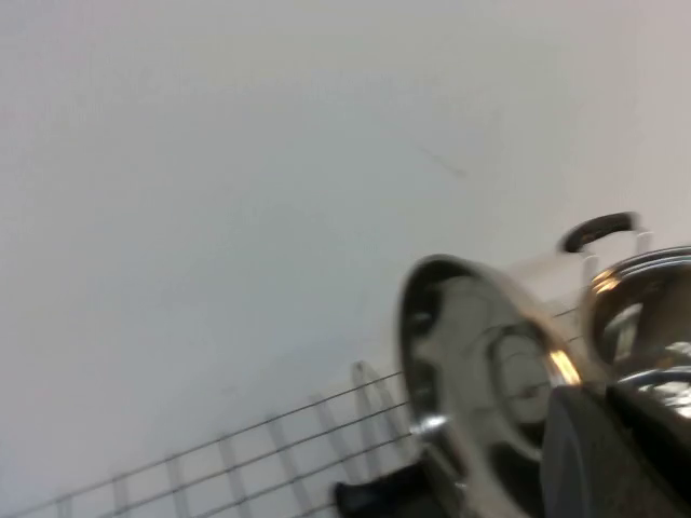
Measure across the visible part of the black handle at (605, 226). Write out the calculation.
Actual size ≈ 7.8 cm
Edge pixels: (559, 246), (636, 214)
Apparent size = sqrt((636 - 559)^2 + (246 - 214)^2) = 83 px
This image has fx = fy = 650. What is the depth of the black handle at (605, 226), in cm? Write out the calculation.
Distance = focal length * actual size / apparent size = 650 * 7.8 / 83 = 61.1 cm
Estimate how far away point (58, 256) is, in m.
0.47
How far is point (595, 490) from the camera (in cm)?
7.7
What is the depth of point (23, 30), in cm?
38.5
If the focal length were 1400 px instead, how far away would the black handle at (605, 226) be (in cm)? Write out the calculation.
Distance = focal length * actual size / apparent size = 1400 * 7.8 / 83 = 131.6 cm
